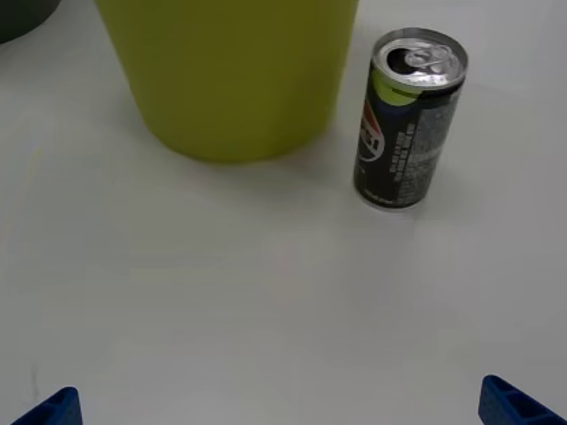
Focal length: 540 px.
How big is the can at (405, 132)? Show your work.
True size ≈ 10.9 cm
Opposite edges: (390, 208), (426, 29)
Size in the image = sqrt((426 - 390)^2 + (208 - 29)^2) = 183 px
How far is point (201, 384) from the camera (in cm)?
28.7
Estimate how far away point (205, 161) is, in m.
0.384
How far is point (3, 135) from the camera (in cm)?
40.4
